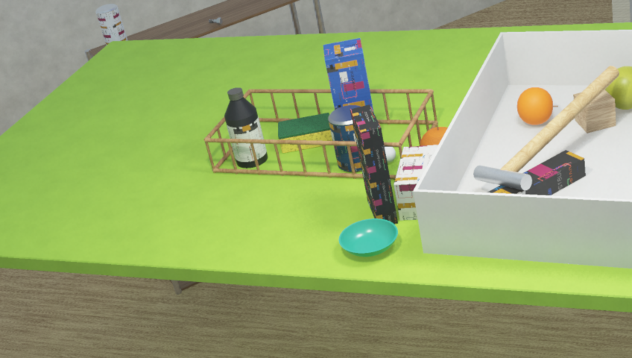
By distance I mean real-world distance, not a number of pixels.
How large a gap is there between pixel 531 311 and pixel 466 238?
4.535 feet

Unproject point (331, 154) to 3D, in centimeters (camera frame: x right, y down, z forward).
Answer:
(3.0, -4.8, 198.5)

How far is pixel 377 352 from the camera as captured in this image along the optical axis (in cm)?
286.3

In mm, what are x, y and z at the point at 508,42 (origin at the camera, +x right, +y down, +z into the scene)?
(391, -278, 2040)

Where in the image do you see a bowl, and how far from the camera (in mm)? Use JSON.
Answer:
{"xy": [368, 237], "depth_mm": 1703}

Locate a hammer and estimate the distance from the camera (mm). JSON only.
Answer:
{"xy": [513, 167], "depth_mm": 1693}

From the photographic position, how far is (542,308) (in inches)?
113.82

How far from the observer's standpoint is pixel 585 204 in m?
1.477

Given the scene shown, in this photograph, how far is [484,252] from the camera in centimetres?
159.4

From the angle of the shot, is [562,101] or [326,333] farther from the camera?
[326,333]

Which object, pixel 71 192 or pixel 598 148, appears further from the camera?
pixel 71 192

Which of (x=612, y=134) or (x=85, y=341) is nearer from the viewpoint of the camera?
(x=612, y=134)

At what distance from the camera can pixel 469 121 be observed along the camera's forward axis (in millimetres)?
1837

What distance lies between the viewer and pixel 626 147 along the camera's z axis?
70.71 inches

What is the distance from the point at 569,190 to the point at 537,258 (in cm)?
20.3

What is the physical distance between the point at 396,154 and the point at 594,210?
1.748 ft

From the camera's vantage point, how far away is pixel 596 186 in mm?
1708

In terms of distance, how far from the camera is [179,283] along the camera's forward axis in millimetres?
3333

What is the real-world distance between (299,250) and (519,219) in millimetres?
387
